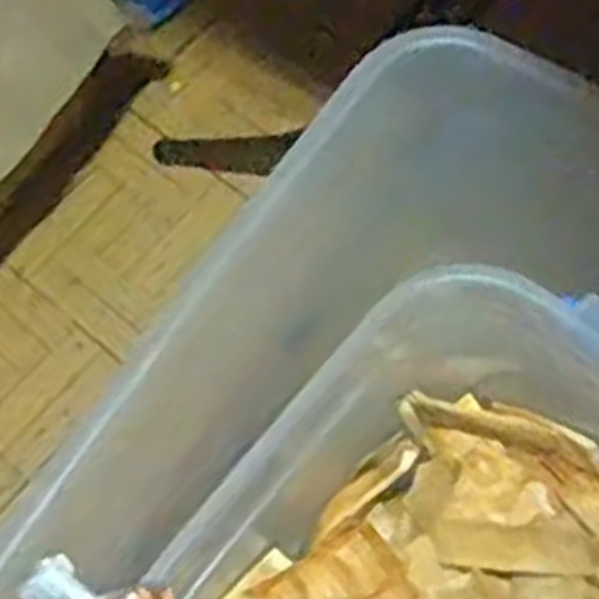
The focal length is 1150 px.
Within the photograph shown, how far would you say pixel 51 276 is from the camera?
115.9 cm

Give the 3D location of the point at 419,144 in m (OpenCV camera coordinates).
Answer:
(0.064, -0.082, 0.601)

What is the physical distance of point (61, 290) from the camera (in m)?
1.15

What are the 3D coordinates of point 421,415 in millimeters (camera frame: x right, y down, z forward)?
(71, 66, 665)

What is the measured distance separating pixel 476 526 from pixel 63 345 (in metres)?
0.59

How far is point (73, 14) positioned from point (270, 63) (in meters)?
0.28

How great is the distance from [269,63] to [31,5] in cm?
31.8

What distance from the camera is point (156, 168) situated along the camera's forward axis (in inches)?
47.34

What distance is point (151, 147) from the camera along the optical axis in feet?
3.96

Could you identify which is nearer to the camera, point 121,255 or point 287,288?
point 287,288

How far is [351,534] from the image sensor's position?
64.0 cm

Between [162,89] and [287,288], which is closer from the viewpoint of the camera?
[287,288]

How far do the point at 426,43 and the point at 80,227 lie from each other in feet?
2.21

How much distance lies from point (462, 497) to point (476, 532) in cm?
2.1

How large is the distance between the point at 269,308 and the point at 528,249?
143 millimetres

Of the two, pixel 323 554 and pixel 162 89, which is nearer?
pixel 323 554

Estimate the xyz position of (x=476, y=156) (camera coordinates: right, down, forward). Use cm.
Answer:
(9.3, -7.6, 59.9)

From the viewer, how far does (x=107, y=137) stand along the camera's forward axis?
3.994 feet

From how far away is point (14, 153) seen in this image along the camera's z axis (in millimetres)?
1003

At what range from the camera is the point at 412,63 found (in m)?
0.58

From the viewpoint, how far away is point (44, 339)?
114.0 centimetres
